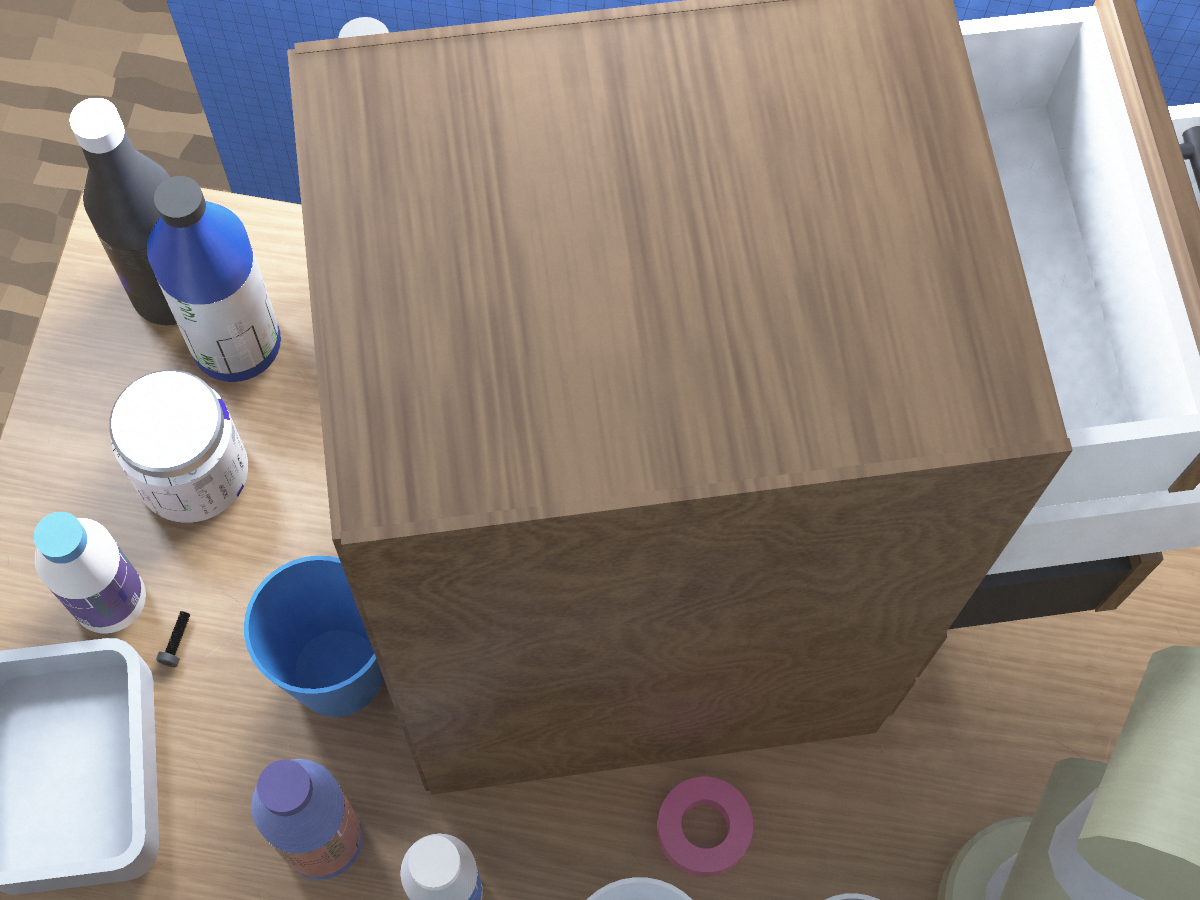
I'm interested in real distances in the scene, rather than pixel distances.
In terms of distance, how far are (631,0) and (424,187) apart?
2.167ft

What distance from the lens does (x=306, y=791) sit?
1013 mm

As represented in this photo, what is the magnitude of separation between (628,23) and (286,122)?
0.90 m

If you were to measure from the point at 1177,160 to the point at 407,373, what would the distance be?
0.36m

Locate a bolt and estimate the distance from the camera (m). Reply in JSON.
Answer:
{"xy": [174, 642], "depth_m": 1.211}

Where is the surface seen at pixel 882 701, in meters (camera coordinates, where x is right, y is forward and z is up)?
(0.178, 1.119, -0.158)

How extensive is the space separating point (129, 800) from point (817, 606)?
52.8 centimetres

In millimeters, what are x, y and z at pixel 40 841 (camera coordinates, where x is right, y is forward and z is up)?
(-367, 1166, -256)

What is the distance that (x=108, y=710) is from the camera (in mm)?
1200

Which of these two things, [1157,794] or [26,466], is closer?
[1157,794]

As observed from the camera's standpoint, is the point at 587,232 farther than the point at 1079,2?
No

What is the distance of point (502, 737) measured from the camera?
1.06 m

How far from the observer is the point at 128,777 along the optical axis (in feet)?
3.88

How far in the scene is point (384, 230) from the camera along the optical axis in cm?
77.0

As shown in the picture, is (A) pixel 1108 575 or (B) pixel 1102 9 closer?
(B) pixel 1102 9

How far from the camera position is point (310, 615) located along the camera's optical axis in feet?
3.91

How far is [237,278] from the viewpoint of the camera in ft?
3.85

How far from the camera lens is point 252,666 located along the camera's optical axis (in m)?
1.22
